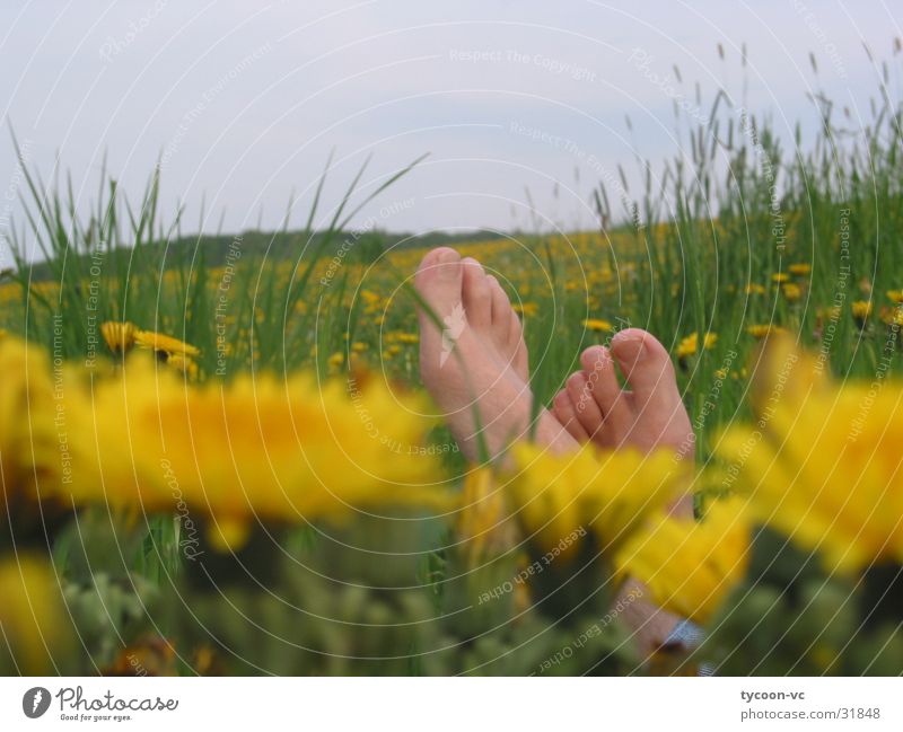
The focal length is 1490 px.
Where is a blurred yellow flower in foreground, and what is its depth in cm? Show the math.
Position in the image: (253, 448)
Edge pixels: (87, 438), (432, 458)
Size in pixels = √((432 - 87)² + (458 - 438)²) = 346 px
Real size ≈ 4.2 cm
Distance = focal length × real size / size in pixels = 1490 × 4.2 / 346 = 18.1 cm
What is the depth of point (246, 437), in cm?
17.8
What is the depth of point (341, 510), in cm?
17.8
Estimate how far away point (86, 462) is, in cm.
18.4
